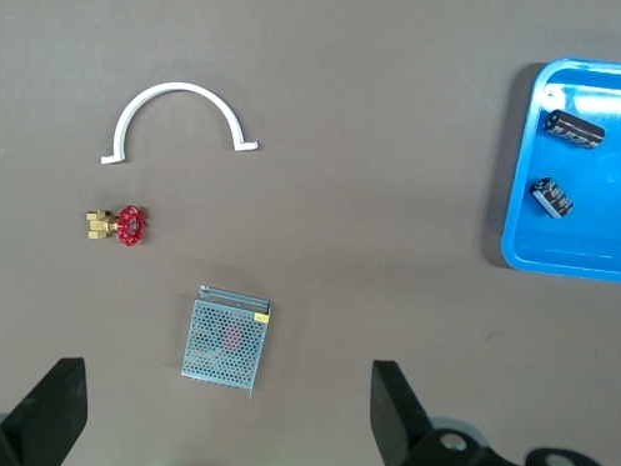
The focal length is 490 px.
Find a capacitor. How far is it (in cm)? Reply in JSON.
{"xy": [572, 129], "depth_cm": 58.2}
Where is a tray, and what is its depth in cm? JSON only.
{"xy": [602, 241], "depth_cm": 63.1}
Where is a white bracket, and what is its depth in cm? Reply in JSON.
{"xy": [170, 86], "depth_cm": 60.8}
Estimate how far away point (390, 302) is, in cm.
65.9
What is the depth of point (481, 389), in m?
0.675
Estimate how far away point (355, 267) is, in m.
0.653
